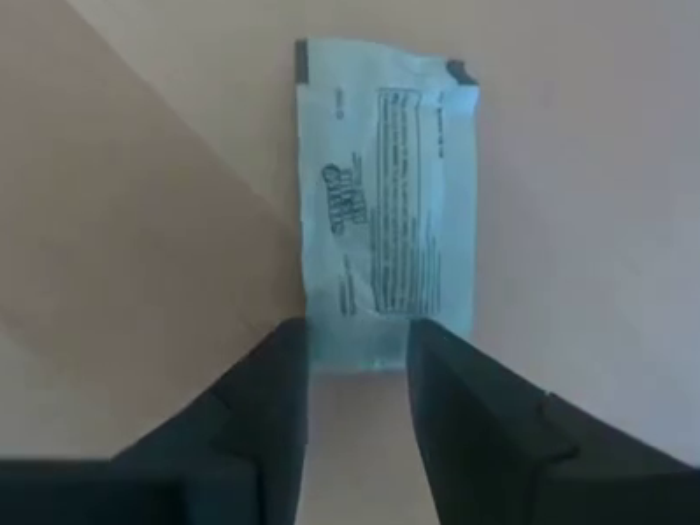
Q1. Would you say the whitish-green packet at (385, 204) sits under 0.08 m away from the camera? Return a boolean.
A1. false

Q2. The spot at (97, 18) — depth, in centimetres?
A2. ~9.2 cm

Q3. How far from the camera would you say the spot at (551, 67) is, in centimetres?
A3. ~11.1 cm

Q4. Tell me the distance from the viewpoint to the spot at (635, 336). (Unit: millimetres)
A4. ~121 mm

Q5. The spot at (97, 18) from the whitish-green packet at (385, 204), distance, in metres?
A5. ~0.059 m

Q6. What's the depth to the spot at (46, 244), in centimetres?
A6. ~9.4 cm

